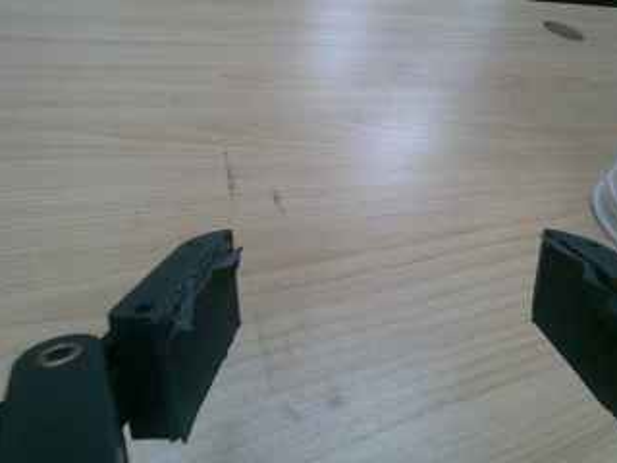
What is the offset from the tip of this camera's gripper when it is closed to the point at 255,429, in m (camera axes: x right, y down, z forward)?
(-0.036, 0.058, 0.027)

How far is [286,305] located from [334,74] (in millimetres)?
199

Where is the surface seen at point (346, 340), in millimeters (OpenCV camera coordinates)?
(15, 43, 164)

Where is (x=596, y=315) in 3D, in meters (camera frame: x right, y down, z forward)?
(0.053, 0.016, 0.073)

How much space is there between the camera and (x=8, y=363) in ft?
0.478

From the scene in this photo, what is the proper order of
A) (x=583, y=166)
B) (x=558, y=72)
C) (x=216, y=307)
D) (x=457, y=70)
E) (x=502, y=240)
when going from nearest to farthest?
(x=216, y=307)
(x=502, y=240)
(x=583, y=166)
(x=457, y=70)
(x=558, y=72)

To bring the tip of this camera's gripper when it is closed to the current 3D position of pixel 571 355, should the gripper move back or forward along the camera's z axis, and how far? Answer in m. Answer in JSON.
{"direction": "back", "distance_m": 0.030}

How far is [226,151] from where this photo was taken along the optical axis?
0.760 feet

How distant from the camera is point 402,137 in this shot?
0.262 meters

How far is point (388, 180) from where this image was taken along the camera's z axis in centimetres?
23.2

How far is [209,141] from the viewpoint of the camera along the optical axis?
0.236 m

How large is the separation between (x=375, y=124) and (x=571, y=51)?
29.4 centimetres

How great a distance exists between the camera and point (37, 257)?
174 millimetres

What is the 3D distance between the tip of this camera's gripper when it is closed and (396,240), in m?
0.094

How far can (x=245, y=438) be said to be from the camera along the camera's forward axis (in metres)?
0.137

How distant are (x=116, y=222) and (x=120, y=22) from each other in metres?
0.200

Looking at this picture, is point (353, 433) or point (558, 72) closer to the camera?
point (353, 433)

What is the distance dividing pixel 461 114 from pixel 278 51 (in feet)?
0.473

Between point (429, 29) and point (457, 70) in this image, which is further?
point (429, 29)

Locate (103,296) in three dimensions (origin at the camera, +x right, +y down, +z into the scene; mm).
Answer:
(-78, 25, 166)

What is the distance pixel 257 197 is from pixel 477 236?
0.375ft

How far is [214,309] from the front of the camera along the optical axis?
0.085 m

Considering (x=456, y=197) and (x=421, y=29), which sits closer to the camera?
(x=456, y=197)

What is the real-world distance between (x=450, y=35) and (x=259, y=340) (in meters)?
0.356

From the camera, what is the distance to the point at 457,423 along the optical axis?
0.480 ft

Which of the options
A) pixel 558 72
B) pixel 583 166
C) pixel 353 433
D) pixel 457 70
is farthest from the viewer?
pixel 558 72

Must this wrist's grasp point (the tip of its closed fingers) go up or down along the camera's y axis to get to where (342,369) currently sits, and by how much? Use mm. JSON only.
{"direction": "down", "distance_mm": 44}
